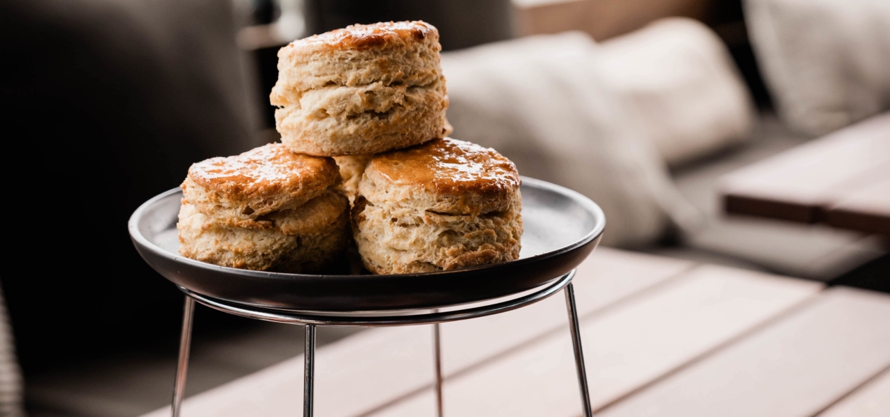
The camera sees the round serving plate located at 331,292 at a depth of 512 millimeters.
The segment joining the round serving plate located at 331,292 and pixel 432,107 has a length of 131 millimeters.
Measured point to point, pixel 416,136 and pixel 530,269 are 106 millimeters apart.
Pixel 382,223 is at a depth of 568 millimeters.
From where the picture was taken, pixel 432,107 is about 605 millimeters away.
